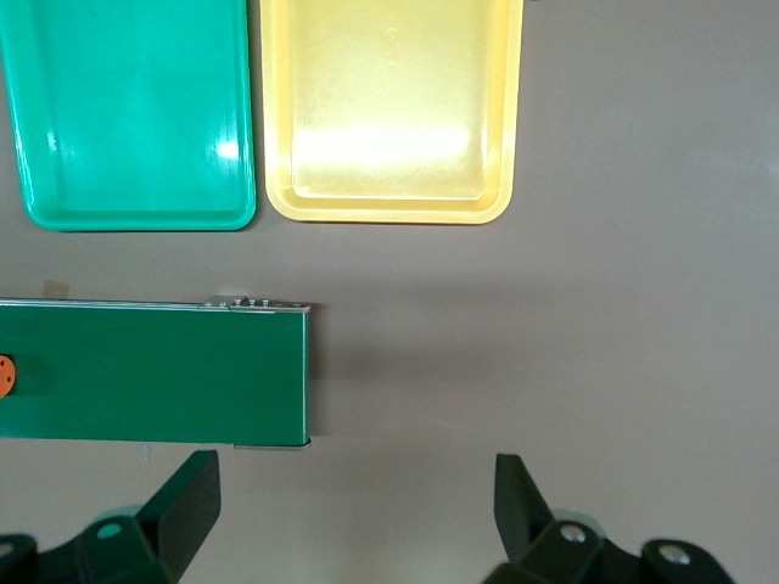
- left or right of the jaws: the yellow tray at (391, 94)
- right
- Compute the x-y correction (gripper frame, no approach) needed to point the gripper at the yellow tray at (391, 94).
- 1.3 cm right, then 23.6 cm up
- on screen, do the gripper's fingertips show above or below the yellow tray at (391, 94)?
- below
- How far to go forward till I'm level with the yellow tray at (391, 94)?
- 37.9 cm
